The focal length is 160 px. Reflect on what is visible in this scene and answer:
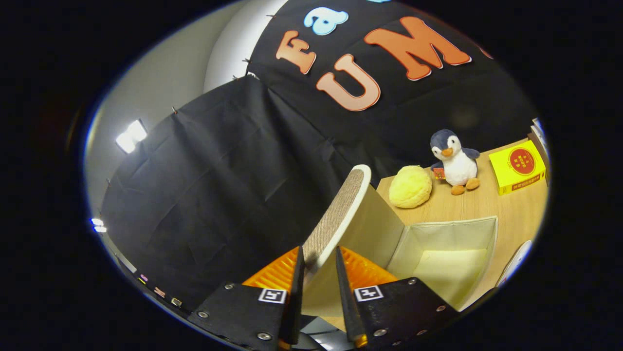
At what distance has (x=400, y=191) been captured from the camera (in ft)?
1.535

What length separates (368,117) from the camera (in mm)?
708

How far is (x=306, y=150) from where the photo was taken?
0.944 meters

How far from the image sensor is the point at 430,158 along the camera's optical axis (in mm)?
638

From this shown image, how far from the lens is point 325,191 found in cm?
97.1

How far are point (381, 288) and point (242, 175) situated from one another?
0.830 metres

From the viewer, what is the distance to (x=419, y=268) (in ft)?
0.891

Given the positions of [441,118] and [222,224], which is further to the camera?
[222,224]

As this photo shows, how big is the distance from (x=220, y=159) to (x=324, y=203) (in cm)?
65.8

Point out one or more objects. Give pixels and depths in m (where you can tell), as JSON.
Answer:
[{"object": "light wooden counter", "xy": [486, 200]}, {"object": "black cloth booth wall", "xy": [219, 185], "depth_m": 0.702}, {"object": "open cream fabric storage box", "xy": [445, 254]}]

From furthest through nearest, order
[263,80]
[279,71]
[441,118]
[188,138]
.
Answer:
[263,80]
[279,71]
[188,138]
[441,118]

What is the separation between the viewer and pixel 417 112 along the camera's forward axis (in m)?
0.513

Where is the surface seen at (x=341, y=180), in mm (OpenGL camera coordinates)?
(152, 13, -971)

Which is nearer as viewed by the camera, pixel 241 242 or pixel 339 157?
pixel 241 242

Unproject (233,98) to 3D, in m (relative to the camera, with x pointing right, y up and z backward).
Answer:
(-0.545, 0.627, -0.805)

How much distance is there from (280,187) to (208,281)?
2.512 ft

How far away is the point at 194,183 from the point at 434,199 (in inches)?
41.07

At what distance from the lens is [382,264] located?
22.1 cm
